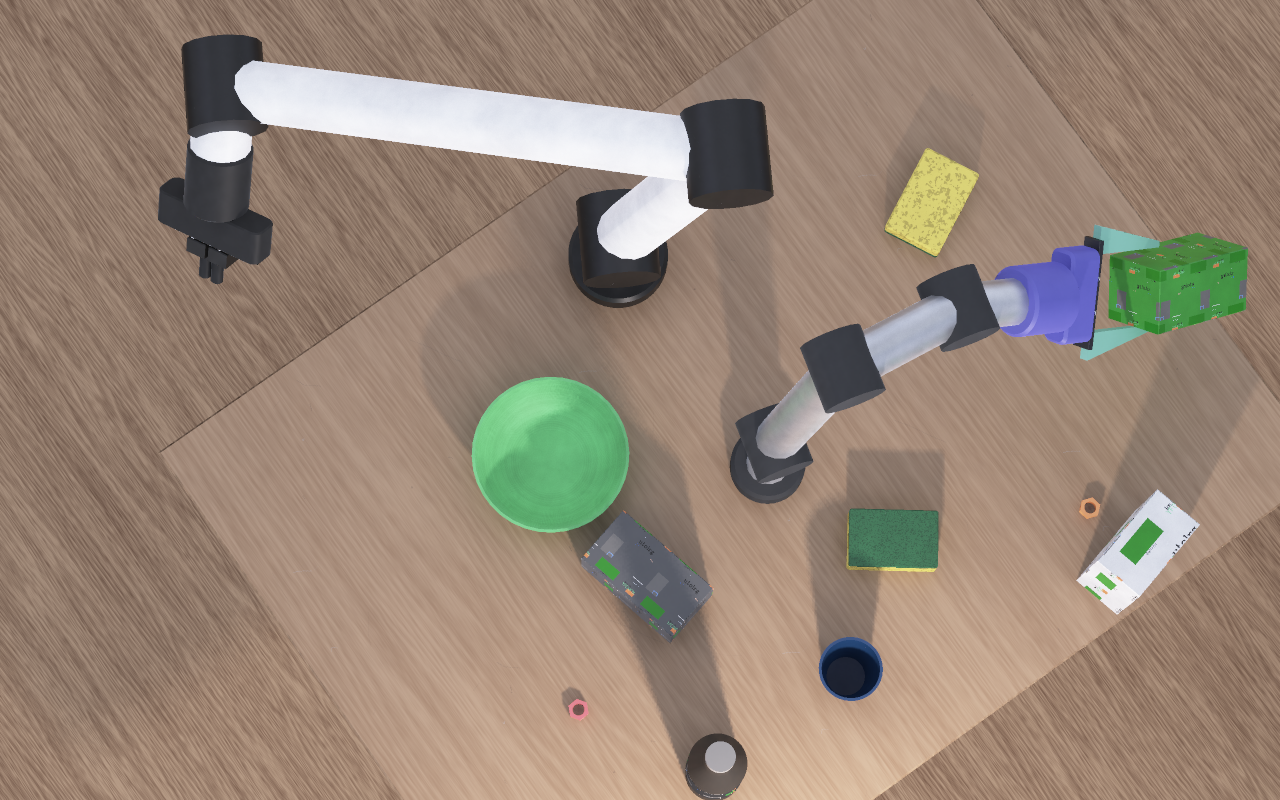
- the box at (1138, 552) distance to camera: 3.7m
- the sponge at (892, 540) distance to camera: 3.8m
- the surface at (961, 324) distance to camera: 3.5m
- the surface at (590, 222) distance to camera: 3.8m
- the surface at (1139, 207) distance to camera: 4.9m
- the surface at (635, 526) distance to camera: 3.8m
